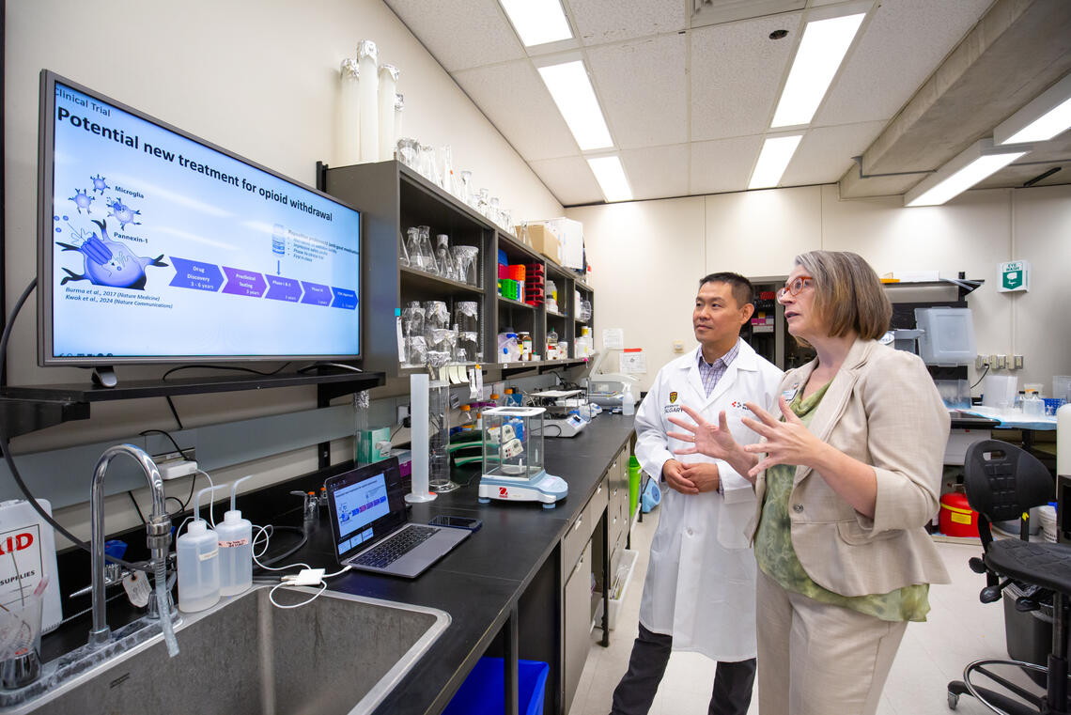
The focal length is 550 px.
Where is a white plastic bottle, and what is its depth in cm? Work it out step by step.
Location: (198, 563)
Edges: (196, 610), (201, 489)
Span in the image = sqrt((201 - 196)**2 + (610 - 489)**2) = 121 px
True span ~ 22.5 cm
Depth = focal length * true span / span in the image = 550 * 22.5 / 121 = 102.3 cm
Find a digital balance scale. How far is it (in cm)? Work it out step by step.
Location: (517, 458)
Edges: (502, 407), (530, 501)
Span in the image = sqrt((530 - 502)**2 + (501 - 407)**2) = 98 px
True span ~ 30.6 cm
Depth = focal length * true span / span in the image = 550 * 30.6 / 98 = 171.7 cm
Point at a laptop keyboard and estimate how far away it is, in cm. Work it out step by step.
Location: (395, 547)
Edges: (354, 563), (437, 529)
Span in the image = sqrt((437 - 354)**2 + (563 - 529)**2) = 90 px
True span ~ 20.6 cm
Depth = focal length * true span / span in the image = 550 * 20.6 / 90 = 125.9 cm
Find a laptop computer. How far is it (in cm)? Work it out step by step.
Location: (382, 523)
Edges: (329, 478), (430, 564)
Span in the image = sqrt((430 - 329)**2 + (564 - 478)**2) = 133 px
True span ~ 31.0 cm
Depth = focal length * true span / span in the image = 550 * 31.0 / 133 = 128.2 cm
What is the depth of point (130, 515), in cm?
116.1
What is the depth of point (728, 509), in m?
1.624
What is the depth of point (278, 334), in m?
1.330
